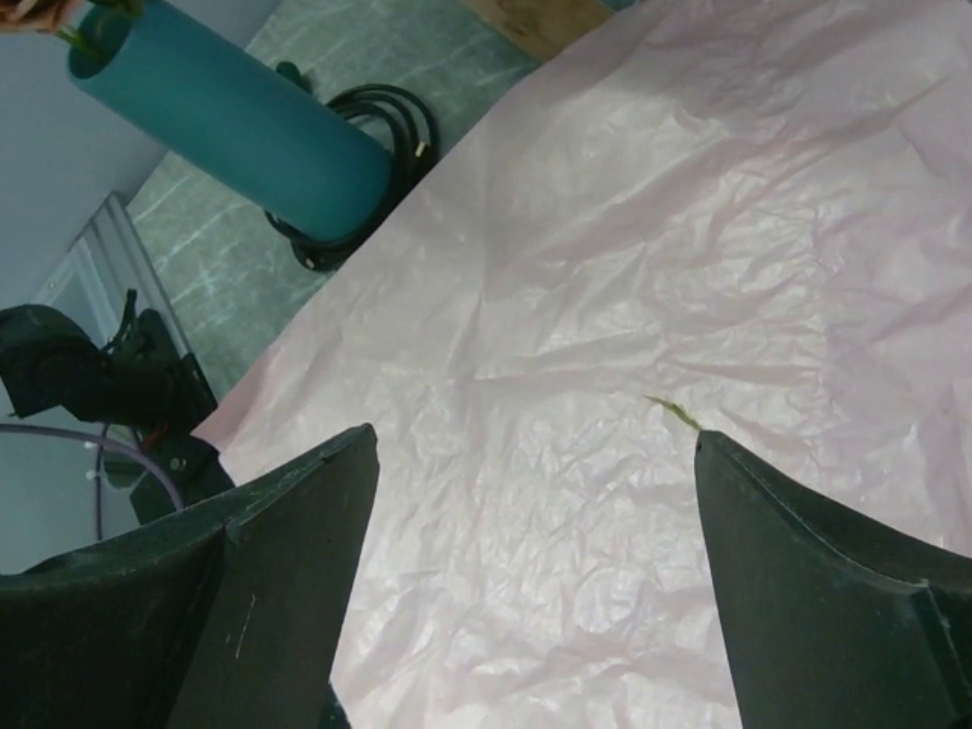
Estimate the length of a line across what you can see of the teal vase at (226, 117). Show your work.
Actual span ~ 8.1 cm
Edge pixels: (195, 165), (262, 65)
Span in pixels = sqrt((262 - 195)**2 + (165 - 65)**2) = 120 px
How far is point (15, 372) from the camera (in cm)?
49.6
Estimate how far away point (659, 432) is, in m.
0.400
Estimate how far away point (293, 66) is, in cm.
63.3
